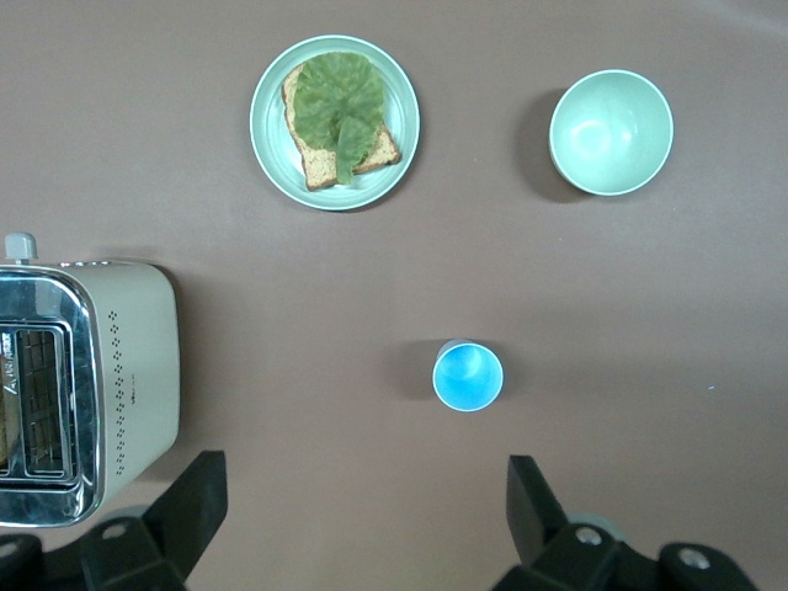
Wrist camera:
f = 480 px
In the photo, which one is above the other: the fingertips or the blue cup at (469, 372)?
In the photo, the blue cup at (469, 372) is above the fingertips.

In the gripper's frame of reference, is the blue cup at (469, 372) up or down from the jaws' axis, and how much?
Move 6.4 centimetres down.

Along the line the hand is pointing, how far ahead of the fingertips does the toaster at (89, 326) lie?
Something like 27.4 centimetres.

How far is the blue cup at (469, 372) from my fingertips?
The blue cup at (469, 372) is 44.0 centimetres away.

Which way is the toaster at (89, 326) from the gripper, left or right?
I'd say left.

